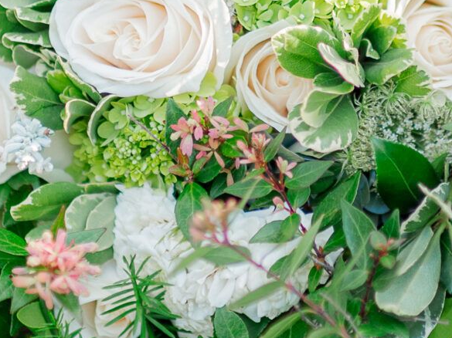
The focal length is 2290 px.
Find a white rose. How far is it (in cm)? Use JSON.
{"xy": [143, 32], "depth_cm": 86.8}
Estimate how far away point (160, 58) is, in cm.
86.4
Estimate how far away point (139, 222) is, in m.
0.864
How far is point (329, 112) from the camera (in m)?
0.852
